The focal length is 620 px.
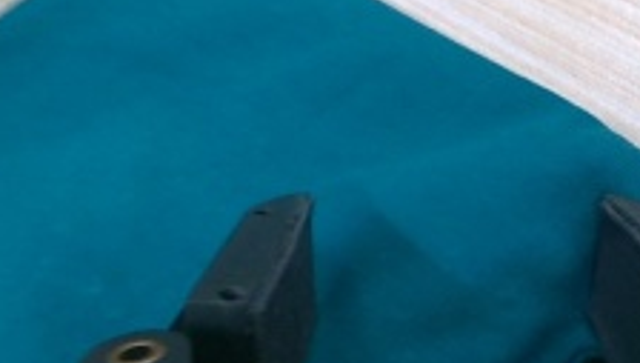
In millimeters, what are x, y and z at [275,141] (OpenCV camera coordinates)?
(-9, -8, 133)

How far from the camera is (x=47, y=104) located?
170 mm

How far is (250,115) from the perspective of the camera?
5.53 inches

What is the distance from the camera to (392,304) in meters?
0.094

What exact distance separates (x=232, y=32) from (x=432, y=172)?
0.078 metres

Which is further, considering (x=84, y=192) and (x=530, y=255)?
(x=84, y=192)

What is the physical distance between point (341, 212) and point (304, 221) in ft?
0.045

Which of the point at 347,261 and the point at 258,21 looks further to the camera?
the point at 258,21

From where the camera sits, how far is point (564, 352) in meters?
0.091

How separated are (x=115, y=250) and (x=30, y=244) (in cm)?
2.3

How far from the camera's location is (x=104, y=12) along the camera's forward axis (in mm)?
178

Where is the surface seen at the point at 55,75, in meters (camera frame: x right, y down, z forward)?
(-0.069, -0.028, 0.173)

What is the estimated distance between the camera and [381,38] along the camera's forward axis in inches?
5.44

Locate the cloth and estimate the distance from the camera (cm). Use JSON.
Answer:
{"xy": [147, 144], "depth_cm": 14.8}

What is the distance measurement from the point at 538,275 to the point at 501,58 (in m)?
0.083

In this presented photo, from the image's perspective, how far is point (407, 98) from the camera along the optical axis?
0.410ft

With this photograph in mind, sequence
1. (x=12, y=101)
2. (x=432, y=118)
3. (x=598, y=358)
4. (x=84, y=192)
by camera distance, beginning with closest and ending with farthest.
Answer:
(x=598, y=358)
(x=432, y=118)
(x=84, y=192)
(x=12, y=101)

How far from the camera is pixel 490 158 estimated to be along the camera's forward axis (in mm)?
100
